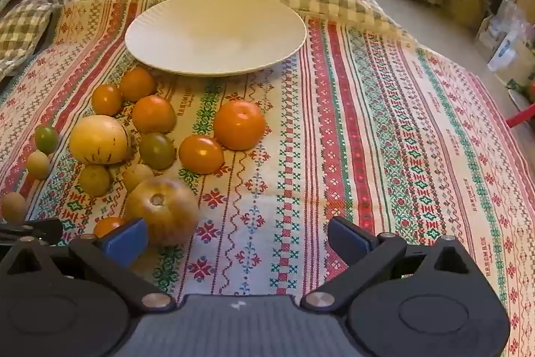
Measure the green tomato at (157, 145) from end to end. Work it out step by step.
Real span ≈ 3.0 cm
Edge pixels: (157, 132), (157, 169)
Span in the image = 169 − 132 = 37 px
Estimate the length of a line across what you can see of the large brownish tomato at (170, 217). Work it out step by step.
Real span ≈ 5.0 cm
Edge pixels: (139, 183), (189, 238)
Span in the image = √((189 − 139)² + (238 − 183)²) = 74 px
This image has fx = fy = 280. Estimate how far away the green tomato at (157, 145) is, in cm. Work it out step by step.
Depth = focal length × real span / span in the image = 280 × 3.0 / 37 = 22.7 cm
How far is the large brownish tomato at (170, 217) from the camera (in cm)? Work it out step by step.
Depth = focal length × real span / span in the image = 280 × 5.0 / 74 = 18.9 cm
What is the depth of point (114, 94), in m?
0.261
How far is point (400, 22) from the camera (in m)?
1.329
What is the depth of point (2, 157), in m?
0.235
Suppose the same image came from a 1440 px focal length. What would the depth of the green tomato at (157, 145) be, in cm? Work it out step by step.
Depth = focal length × real span / span in the image = 1440 × 3.0 / 37 = 116.8 cm
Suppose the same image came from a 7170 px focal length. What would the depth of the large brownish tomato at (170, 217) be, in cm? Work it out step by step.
Depth = focal length × real span / span in the image = 7170 × 5.0 / 74 = 484.5 cm
